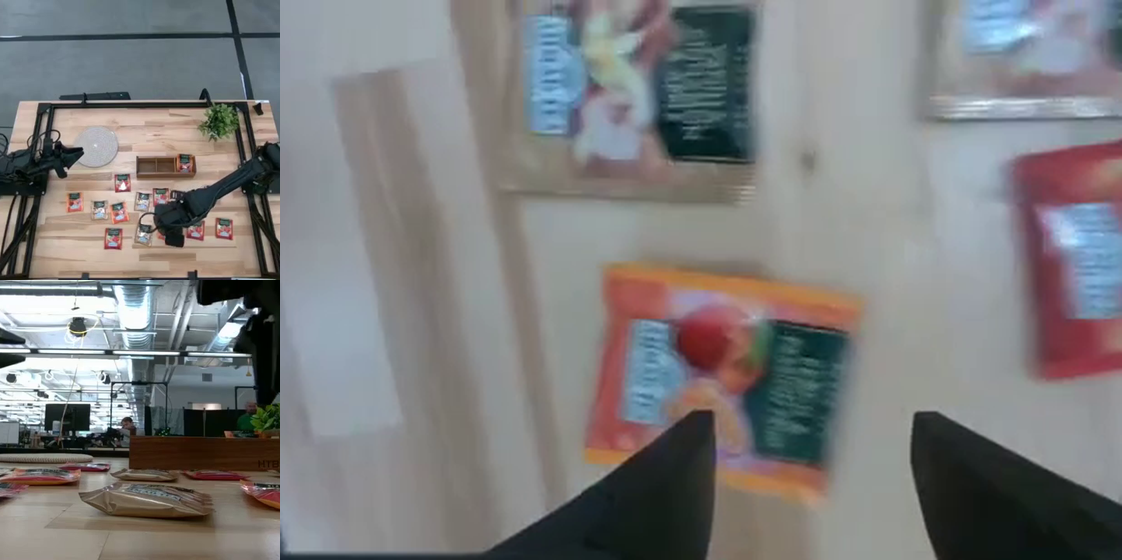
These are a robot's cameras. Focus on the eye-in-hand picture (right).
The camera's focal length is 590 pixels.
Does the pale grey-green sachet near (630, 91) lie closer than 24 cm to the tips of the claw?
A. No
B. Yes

B

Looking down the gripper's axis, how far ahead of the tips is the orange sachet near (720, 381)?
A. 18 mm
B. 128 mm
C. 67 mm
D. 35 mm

C

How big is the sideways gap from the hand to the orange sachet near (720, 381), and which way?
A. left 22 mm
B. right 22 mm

A

